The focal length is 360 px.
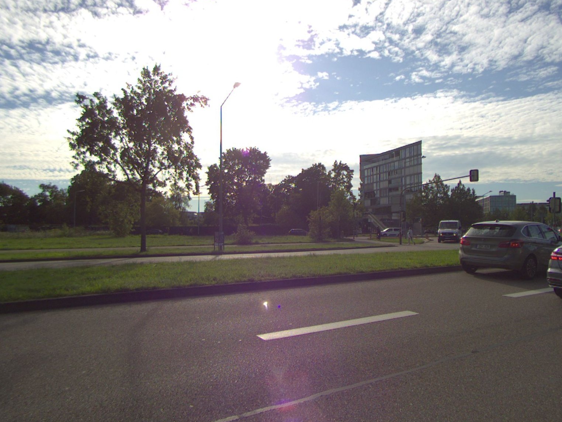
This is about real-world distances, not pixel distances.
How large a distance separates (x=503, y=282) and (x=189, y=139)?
17.9m

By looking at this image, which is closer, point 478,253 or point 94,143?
point 478,253

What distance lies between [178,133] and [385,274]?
50.1 ft

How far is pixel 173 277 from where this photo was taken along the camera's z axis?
7699mm

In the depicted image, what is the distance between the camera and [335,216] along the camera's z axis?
4317 centimetres

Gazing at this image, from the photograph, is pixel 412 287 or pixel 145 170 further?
pixel 145 170

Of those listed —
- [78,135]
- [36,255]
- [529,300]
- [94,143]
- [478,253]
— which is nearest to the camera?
[529,300]

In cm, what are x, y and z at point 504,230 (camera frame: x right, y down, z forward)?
(610, 51, 1029)

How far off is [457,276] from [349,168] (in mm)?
72174

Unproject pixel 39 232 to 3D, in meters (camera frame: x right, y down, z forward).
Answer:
(-36.14, 3.08, 52.49)

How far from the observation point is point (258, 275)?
8355 millimetres

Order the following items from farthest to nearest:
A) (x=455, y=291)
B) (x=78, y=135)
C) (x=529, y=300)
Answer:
(x=78, y=135), (x=455, y=291), (x=529, y=300)

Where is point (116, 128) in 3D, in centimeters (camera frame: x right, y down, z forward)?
(-925, -442, 2001)

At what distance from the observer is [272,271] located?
8.79 m

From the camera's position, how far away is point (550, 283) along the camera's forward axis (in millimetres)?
7174

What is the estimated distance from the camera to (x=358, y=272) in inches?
382

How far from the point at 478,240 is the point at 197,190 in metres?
16.2

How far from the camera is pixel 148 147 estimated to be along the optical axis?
23080 millimetres

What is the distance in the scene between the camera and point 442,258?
1249cm

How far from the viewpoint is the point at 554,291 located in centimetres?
700

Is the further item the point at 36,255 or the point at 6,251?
the point at 6,251

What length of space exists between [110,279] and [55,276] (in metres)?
1.42

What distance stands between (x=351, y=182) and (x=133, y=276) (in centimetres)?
7380
